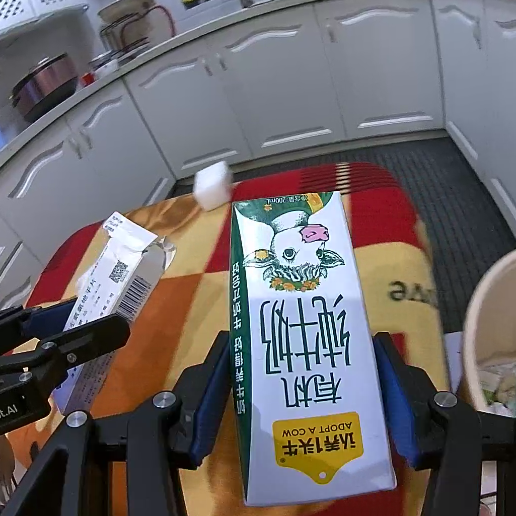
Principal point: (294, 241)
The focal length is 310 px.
Operator: Determine the vector, in cm, from the camera's origin to the white tissue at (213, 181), with components along x right, y down, z forward.
Robot: (-9.8, -9.2, 34.3)
